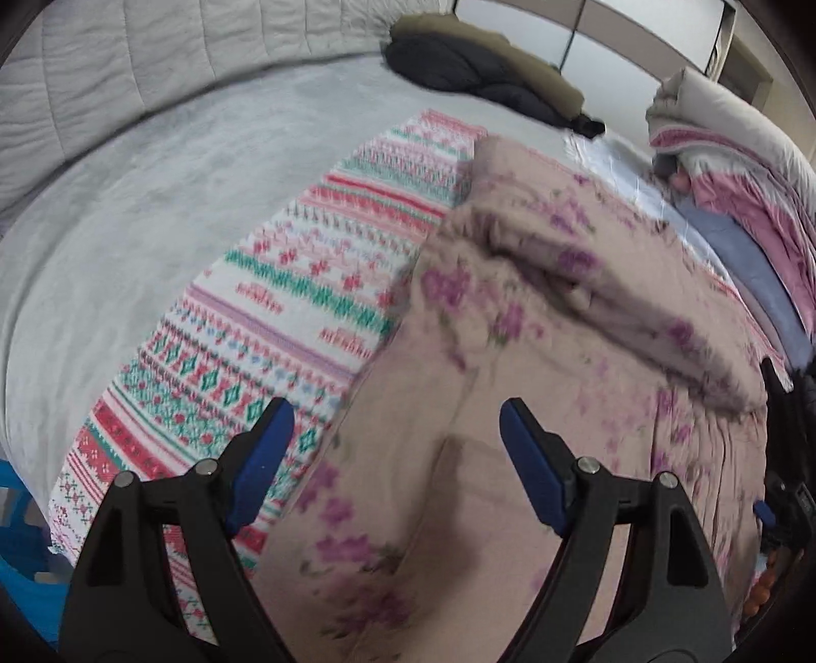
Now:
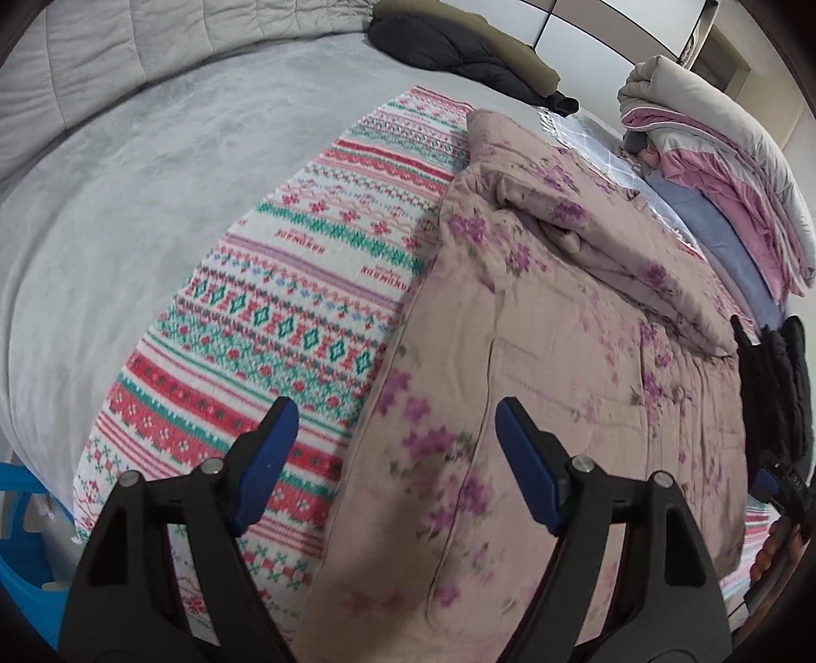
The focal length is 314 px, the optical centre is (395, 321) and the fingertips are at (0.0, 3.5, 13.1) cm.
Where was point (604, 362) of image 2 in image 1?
[603, 450]
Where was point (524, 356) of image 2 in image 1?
[484, 457]
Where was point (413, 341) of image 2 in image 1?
[350, 431]
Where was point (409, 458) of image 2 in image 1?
[321, 561]
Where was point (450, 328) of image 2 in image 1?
[394, 421]
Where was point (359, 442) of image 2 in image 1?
[277, 532]
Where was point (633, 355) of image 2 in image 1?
[643, 433]
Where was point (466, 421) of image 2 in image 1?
[392, 533]
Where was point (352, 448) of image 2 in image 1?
[271, 536]
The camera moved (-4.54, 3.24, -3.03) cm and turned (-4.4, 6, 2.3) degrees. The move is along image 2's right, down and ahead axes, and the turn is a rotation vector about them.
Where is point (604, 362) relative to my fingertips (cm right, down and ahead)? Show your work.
Match in image 1: (603, 450)
Lens distortion: too large to triangulate
Depth by eye ≈ 20.4 cm
Right of the camera ≈ 16.3 cm
Down from the camera ≈ 3.2 cm
From the fingertips = (right, down, depth) - fingertips = (16.3, 3.2, 20.4) - (0.0, 3.5, 13.1) = (16.3, -0.3, 7.3) cm
Between the fingers? no
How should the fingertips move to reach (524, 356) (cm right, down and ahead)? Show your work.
Match in image 1: (484, 457)
Lens distortion: small
Without the rotation = (484, 457) rotated by (4.4, -6, -2.3) degrees = (452, 424)
Disparity in x = 452 - 524 = -72 px
Pixels from centre = 452 - 395 = 57 px
Depth = (focal length * move right - pixels from centre * move ahead) / disparity = (314 * (-4.54) - 57 * (-3.03)) / (-72) = (-1425.56 - (-172.71)) / (-72) = -1252.85 / (-72) = 17.4 cm
Right of the camera ≈ 7.6 cm
Down from the camera ≈ 2.0 cm
From the fingertips = (right, down, depth) - fingertips = (7.6, 2.0, 17.4) - (0.0, 3.5, 13.1) = (7.6, -1.5, 4.3) cm
Between the fingers? no
